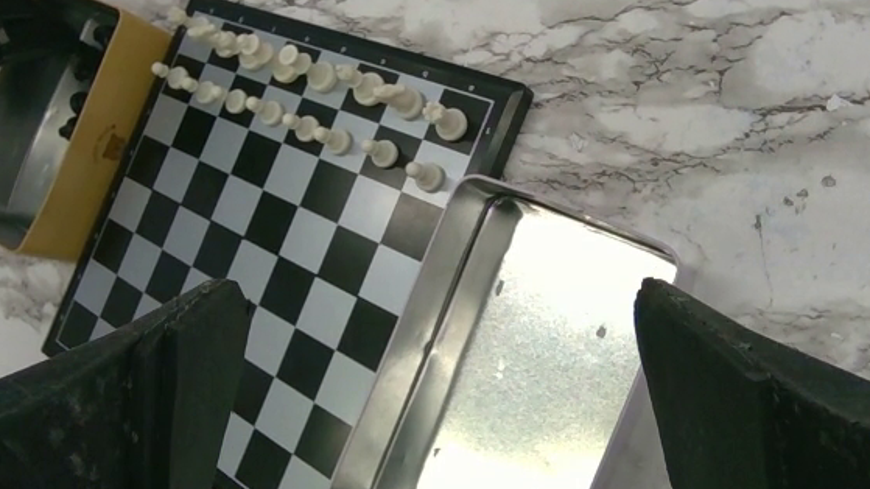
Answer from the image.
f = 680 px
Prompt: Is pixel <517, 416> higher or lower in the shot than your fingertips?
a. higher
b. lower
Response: b

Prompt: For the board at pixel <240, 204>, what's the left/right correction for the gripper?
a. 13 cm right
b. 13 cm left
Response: b

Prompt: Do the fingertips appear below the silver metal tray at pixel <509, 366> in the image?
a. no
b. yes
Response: a

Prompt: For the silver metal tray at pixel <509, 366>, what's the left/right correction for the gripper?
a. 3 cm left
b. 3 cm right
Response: b

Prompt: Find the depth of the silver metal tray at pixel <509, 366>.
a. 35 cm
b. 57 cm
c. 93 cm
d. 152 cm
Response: a

